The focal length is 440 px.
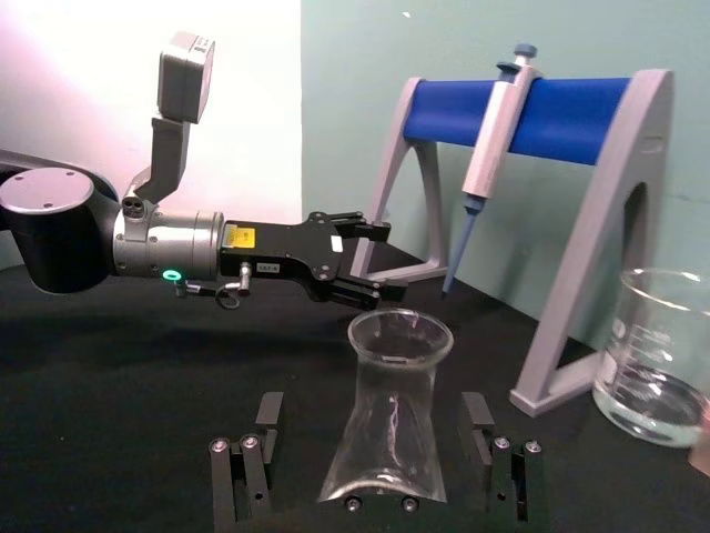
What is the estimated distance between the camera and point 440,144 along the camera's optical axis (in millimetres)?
637

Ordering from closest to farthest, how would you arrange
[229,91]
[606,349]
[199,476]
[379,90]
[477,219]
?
[199,476]
[606,349]
[477,219]
[379,90]
[229,91]

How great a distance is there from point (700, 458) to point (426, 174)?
1.347ft

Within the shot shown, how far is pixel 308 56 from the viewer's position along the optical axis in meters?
0.952

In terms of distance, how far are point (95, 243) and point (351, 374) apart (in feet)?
0.780

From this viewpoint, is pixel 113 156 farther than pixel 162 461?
Yes

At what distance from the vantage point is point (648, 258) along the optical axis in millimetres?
383

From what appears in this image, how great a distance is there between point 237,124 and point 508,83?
2.416 ft

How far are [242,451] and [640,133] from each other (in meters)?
0.336

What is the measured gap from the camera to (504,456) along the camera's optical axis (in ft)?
0.440

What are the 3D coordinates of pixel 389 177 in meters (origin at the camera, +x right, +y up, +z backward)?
(0.048, 0.113, -0.550)

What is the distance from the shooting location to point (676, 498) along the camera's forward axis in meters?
0.292

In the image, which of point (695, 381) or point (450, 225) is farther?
point (450, 225)

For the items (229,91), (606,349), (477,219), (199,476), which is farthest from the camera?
(229,91)

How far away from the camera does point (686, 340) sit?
0.307m

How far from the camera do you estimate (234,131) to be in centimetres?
98.6

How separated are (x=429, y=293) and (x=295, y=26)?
70.8cm

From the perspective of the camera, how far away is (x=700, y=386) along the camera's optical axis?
316 millimetres

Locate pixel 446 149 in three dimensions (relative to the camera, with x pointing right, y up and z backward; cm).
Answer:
(13.6, 16.9, -62.7)

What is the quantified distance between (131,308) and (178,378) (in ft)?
0.545

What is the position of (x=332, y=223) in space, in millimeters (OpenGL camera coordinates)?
(-17, 38, -383)

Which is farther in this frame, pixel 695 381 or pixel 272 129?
pixel 272 129

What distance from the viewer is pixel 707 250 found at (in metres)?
0.374
